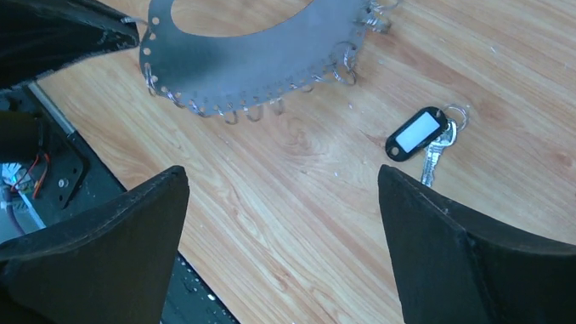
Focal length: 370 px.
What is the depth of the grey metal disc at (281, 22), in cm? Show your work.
Actual size ≈ 15.0 cm
Edges: (149, 22), (363, 22)
Apparent size = 363 − 149 = 214 px
Distance = focal length × actual size ÷ apparent size = 370 × 15.0 ÷ 214 = 25.9 cm
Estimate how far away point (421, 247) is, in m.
0.100
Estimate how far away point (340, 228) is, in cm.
28.4
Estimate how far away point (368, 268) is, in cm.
27.3
